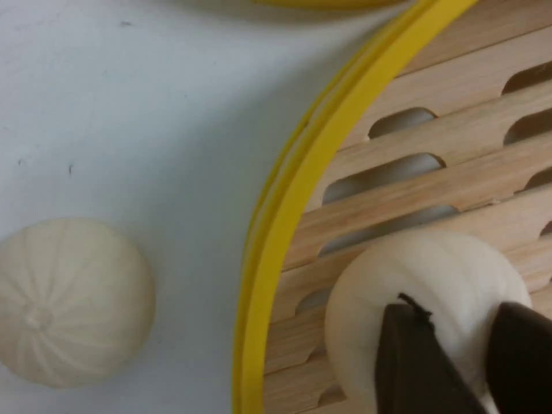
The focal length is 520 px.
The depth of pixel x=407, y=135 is 14 centimetres.
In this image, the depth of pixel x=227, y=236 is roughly 18 centimetres.
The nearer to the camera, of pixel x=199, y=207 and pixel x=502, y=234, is pixel x=502, y=234.
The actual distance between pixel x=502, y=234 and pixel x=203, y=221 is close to 9 centimetres.
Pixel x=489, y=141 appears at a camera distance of 14 centimetres.
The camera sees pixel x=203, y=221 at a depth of 17 centimetres.
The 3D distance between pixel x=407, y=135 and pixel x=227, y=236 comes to 7 centimetres.
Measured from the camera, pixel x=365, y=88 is 11 centimetres away.
